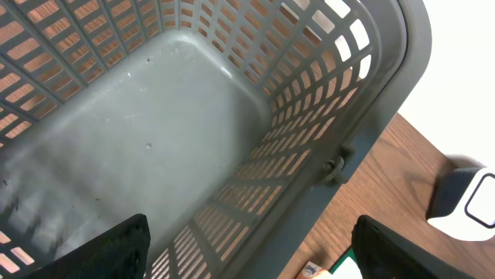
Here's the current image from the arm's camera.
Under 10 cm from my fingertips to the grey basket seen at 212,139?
No
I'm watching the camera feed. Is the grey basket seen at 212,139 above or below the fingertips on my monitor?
Above
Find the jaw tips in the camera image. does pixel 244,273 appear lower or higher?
Lower
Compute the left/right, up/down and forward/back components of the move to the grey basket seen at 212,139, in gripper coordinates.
Left 5.8 cm, down 9.7 cm, forward 27.8 cm
